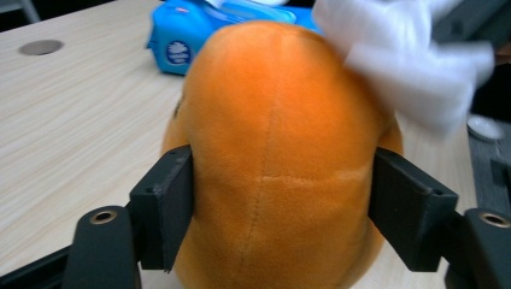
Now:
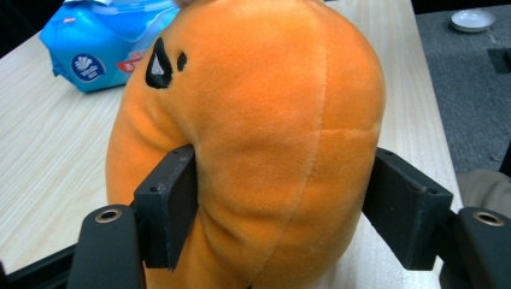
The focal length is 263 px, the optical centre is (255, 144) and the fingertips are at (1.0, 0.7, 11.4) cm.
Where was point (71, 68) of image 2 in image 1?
[164, 48]
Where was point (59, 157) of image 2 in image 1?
[130, 120]
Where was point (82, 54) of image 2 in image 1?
[180, 41]
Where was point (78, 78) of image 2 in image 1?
[165, 58]
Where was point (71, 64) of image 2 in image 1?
[166, 45]
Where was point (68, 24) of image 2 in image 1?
[180, 13]
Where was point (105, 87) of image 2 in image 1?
[183, 74]
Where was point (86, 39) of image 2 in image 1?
[190, 30]
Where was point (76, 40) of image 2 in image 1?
[182, 28]
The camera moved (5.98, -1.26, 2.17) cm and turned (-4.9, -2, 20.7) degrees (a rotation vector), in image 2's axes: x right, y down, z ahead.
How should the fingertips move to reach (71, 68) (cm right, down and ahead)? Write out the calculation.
In image 1: (164, 48)
Lens distortion: small
Without the rotation = (164, 48) rotated by (4.9, 2, -20.7) degrees = (139, 62)
Shift in x = 139 - 71 = 68 px
Pixels from centre = 139 - 255 = -116 px
Depth = (focal length * move right - pixels from centre * move ahead) / shift = (263 * 5.98 - (-116) * 2.17) / 68 = (1572.74 - (-251.72)) / 68 = 1824.46 / 68 = 26.8 cm
Right of the camera: about -19.0 cm
Down from the camera: about -7.9 cm
From the fingertips = (right, down, depth) - fingertips = (-19.0, -7.9, 26.8) - (1.0, 0.7, 11.4) = (-20.0, -8.6, 15.4) cm
Would the fingertips close on that exact spot? no
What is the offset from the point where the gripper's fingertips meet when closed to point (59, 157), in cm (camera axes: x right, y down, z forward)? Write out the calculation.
In image 1: (130, 120)
Lens distortion: small
Without the rotation = (130, 120) rotated by (4.9, 2, -20.7) degrees = (136, 142)
Shift in x = 136 - 59 = 77 px
Pixels from centre = 136 - 255 = -119 px
Depth = (focal length * move right - pixels from centre * move ahead) / shift = (263 * 5.98 - (-119) * 2.17) / 77 = (1572.74 - (-258.23)) / 77 = 1830.97 / 77 = 23.8 cm
Right of the camera: about -18.0 cm
Down from the camera: about 1.1 cm
From the fingertips = (right, down, depth) - fingertips = (-18.0, 1.1, 23.8) - (1.0, 0.7, 11.4) = (-19.0, 0.4, 12.4) cm
Would the fingertips close on that exact spot? no
